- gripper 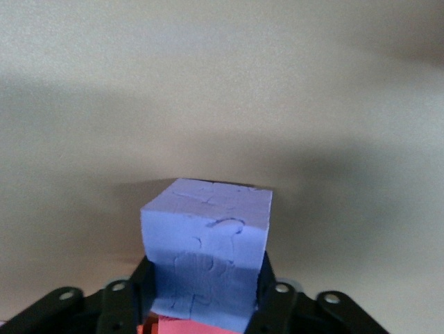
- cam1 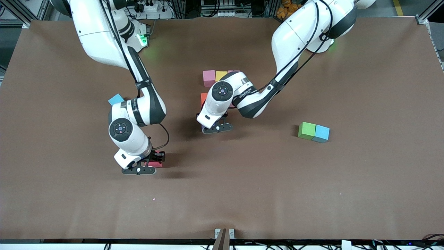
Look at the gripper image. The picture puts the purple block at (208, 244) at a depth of 12cm.
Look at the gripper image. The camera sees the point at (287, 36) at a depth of 17cm.
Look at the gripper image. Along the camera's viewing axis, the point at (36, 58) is 15cm out.
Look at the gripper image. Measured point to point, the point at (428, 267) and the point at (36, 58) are 34cm apart.
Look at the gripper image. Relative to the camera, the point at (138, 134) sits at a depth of 17cm.
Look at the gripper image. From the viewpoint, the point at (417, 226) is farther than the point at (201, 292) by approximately 9cm.
